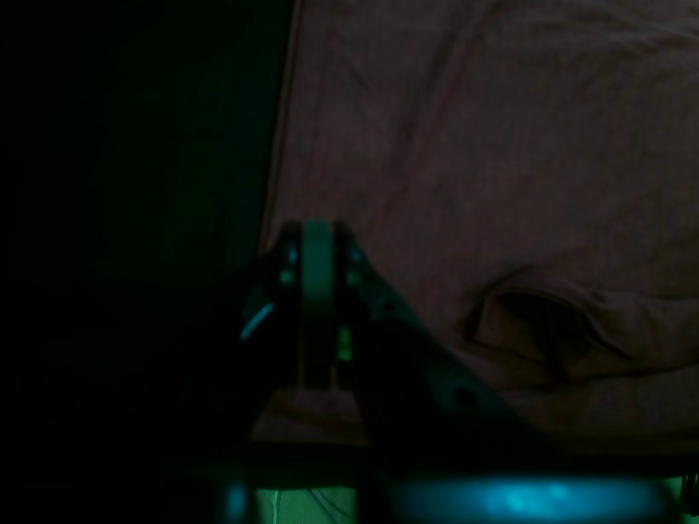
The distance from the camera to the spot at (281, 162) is 7.3 inches.
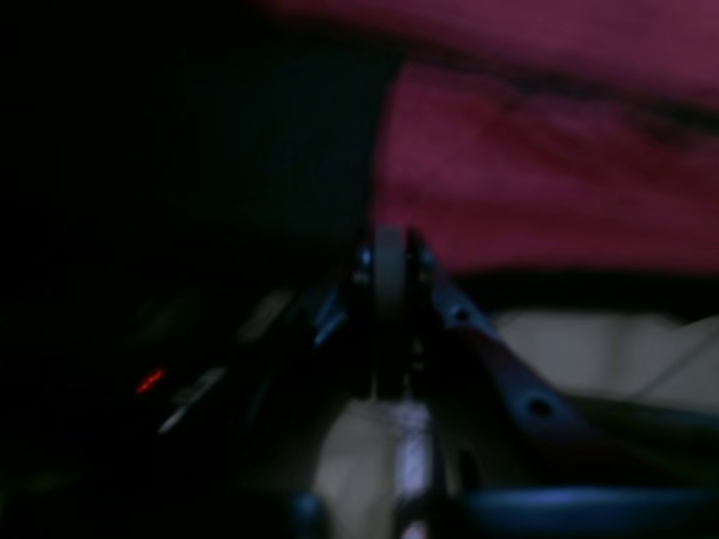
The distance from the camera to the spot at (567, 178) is 8.5 inches.
